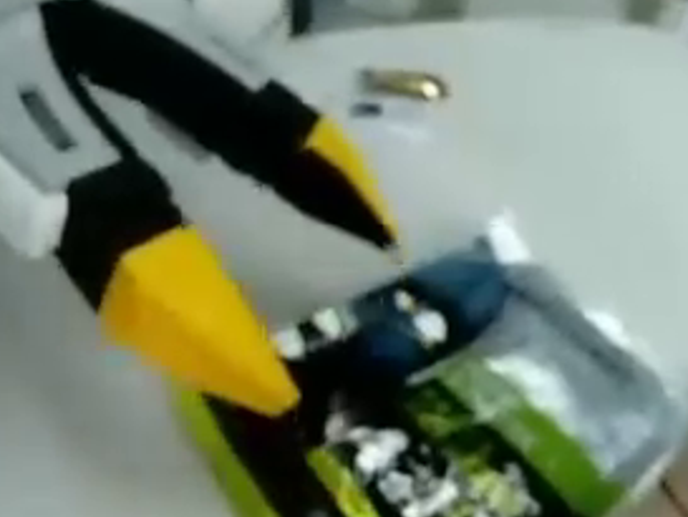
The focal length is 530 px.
How much further from the camera does the spot at pixel column 427, row 147 appear to be than the spot at pixel column 323, row 122?
Options: 284 millimeters | 145 millimeters
Answer: 145 millimeters
Which is closest to the camera between the spot at pixel column 606, row 160 and the spot at pixel column 535, row 54?
Options: the spot at pixel column 606, row 160 | the spot at pixel column 535, row 54
Answer: the spot at pixel column 606, row 160
Would you say the spot at pixel column 46, row 170 or the spot at pixel column 565, row 409 is farther from the camera?
Options: the spot at pixel column 46, row 170 | the spot at pixel column 565, row 409
Answer: the spot at pixel column 565, row 409
Checking: how far is the spot at pixel column 313, row 331 from my camera right now?
Options: 44 millimeters | 189 millimeters | 91 millimeters | 390 millimeters
Answer: 189 millimeters
